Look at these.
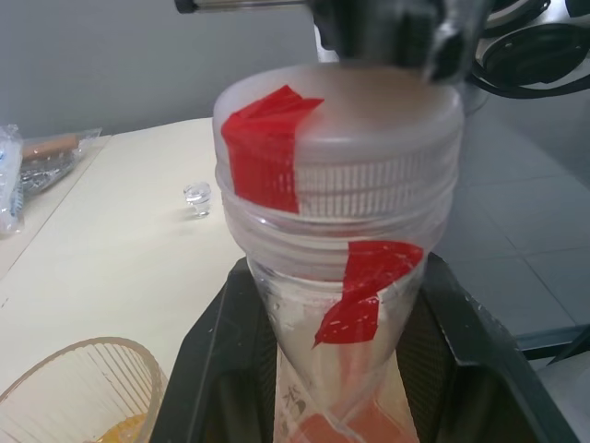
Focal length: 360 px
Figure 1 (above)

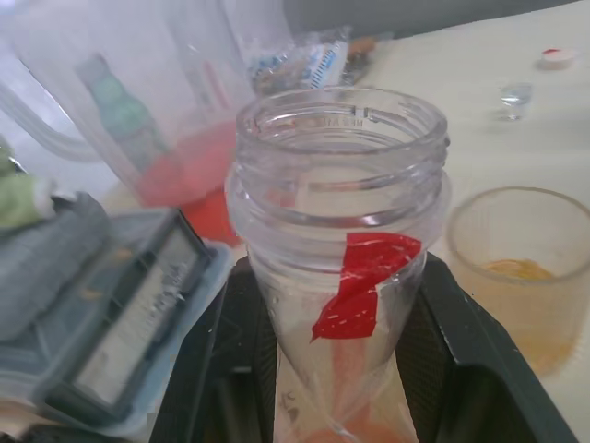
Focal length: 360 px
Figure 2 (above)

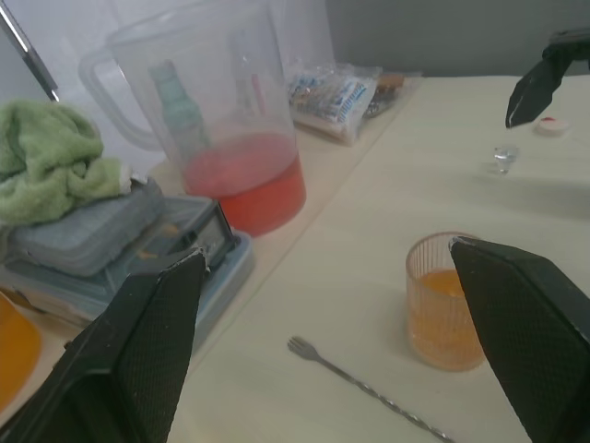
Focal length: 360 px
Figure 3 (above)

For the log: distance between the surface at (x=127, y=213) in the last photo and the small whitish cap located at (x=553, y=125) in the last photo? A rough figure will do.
Approx. 22 in
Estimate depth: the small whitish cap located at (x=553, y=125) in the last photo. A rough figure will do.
Approx. 20 in
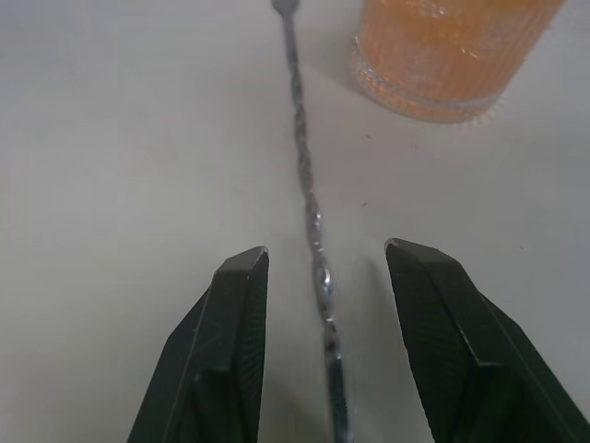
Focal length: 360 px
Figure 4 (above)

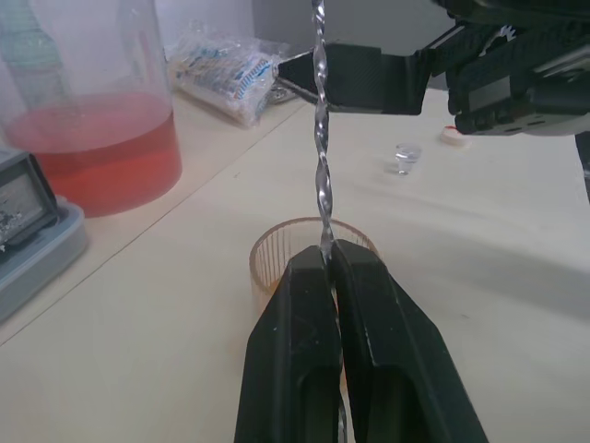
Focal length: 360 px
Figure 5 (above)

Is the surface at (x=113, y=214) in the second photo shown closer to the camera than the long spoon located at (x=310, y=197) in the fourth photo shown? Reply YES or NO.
NO
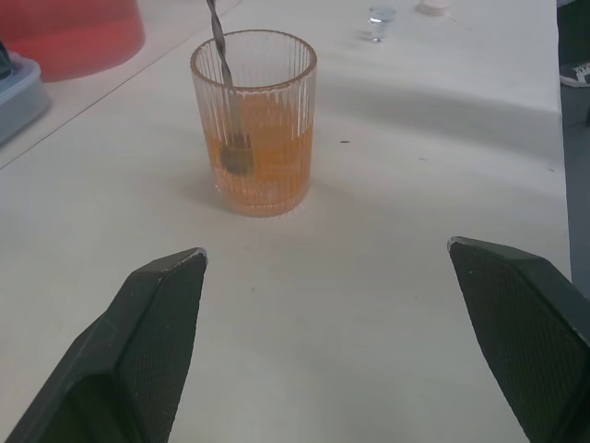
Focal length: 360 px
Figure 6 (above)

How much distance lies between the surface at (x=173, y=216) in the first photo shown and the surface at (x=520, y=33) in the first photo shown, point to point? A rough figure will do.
Approx. 13 in
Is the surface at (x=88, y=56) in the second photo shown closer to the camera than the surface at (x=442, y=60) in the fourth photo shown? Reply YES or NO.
NO
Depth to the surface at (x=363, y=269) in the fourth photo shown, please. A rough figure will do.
Approx. 4 in
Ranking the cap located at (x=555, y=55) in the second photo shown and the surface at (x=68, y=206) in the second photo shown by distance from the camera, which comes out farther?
The cap located at (x=555, y=55) in the second photo shown
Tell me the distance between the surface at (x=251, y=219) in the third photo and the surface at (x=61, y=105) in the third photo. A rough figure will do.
Approx. 9 in
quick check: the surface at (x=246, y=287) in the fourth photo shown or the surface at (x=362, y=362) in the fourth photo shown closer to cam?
The surface at (x=246, y=287) in the fourth photo shown
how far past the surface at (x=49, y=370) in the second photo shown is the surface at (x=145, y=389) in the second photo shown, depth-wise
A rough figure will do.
Approx. 2 in
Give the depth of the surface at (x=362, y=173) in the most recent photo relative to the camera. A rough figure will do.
Approx. 11 in
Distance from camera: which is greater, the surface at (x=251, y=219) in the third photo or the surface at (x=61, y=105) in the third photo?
The surface at (x=251, y=219) in the third photo
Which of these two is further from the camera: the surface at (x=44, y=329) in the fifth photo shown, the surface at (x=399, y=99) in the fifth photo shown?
The surface at (x=44, y=329) in the fifth photo shown
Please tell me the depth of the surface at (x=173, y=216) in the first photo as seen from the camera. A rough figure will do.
Approx. 16 in
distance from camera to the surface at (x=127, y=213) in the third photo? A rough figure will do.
Approx. 14 in
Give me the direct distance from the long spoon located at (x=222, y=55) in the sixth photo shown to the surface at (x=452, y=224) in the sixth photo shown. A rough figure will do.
Approx. 7 in
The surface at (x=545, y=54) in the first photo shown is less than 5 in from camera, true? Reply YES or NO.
NO
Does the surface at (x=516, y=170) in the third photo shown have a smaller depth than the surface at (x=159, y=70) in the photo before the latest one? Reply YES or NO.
NO
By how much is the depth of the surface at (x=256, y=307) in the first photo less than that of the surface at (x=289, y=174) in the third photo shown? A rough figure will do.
16 in
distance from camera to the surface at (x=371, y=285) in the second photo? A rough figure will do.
Approx. 2 in
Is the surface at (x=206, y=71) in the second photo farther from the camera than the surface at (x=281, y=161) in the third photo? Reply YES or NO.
NO
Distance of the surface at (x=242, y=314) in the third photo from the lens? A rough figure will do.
Approx. 16 in
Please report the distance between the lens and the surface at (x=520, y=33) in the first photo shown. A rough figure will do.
Approx. 9 in
